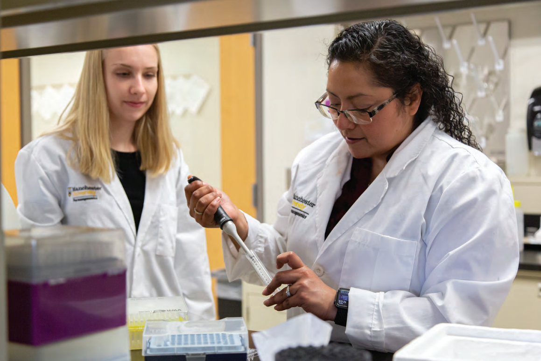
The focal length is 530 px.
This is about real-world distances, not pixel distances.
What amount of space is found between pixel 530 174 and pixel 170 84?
252 centimetres

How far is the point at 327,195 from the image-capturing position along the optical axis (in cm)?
151

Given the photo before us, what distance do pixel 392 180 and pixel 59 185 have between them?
1198 mm

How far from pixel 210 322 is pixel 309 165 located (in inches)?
28.4

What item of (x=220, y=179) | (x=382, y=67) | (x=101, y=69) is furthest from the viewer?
(x=220, y=179)

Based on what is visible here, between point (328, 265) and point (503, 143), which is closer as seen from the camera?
point (328, 265)

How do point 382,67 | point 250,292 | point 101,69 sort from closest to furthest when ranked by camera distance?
1. point 382,67
2. point 101,69
3. point 250,292

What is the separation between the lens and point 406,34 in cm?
142

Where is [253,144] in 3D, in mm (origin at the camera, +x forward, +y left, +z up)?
(3869, 122, 264)

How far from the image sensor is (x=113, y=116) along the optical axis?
207 centimetres

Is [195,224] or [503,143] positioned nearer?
[195,224]

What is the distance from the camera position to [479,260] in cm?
115

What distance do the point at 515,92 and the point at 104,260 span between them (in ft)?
10.8

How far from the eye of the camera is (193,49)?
3.82 meters

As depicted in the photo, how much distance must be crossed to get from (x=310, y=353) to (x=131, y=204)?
143 centimetres

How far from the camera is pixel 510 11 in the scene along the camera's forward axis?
3.43 metres

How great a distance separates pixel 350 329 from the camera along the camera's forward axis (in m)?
1.16

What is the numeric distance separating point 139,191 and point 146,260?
270mm

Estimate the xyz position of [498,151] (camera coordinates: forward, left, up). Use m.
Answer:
(3.46, -1.49, 0.19)

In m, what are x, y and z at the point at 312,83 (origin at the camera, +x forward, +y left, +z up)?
(3.74, -0.30, 0.69)

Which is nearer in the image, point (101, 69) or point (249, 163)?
point (101, 69)

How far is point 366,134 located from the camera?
1.38m

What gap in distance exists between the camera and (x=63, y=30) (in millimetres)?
786
